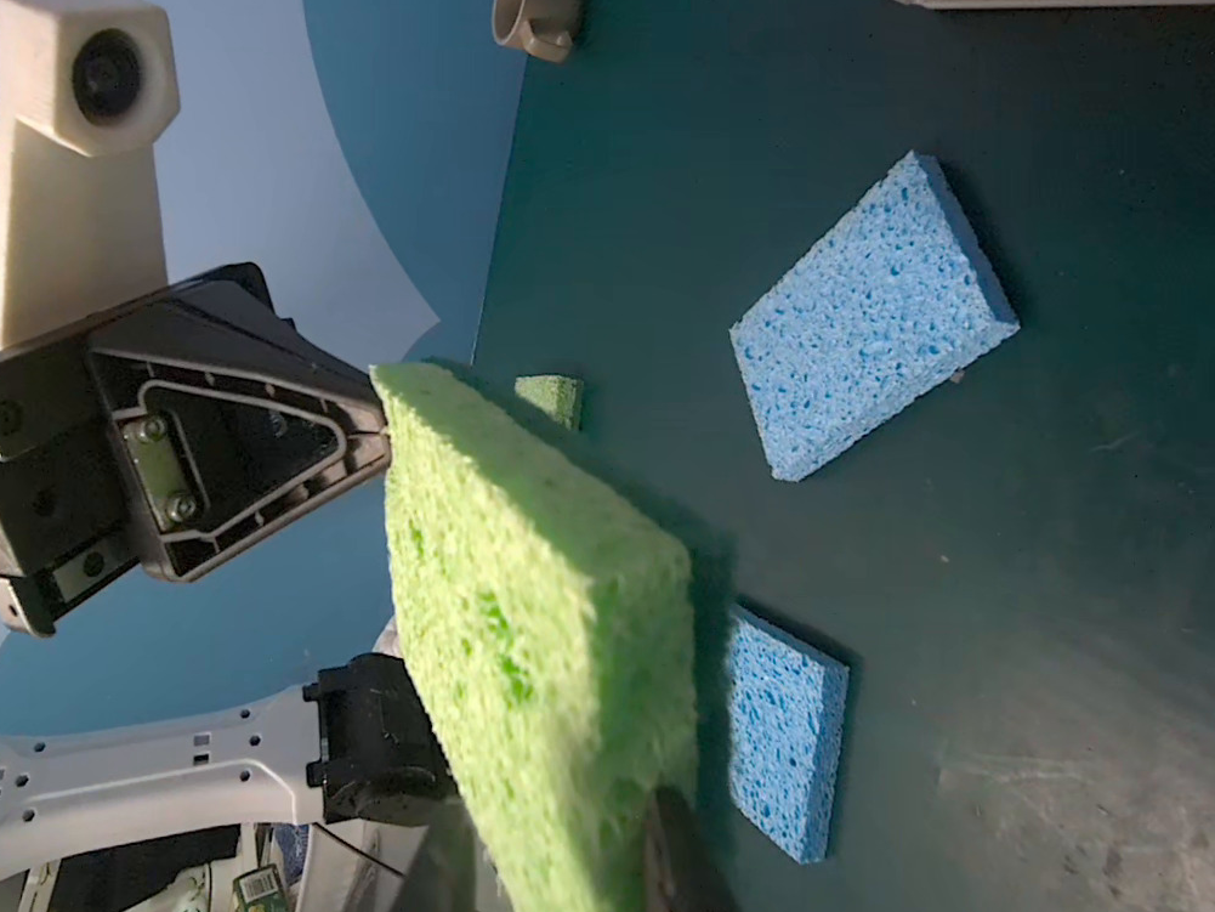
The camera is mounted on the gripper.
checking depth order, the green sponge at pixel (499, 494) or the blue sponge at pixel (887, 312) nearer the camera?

the green sponge

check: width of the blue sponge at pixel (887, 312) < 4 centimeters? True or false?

false

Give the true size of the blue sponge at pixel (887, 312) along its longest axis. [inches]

4.6 inches

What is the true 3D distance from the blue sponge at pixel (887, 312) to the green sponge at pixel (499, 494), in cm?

25.4 centimeters

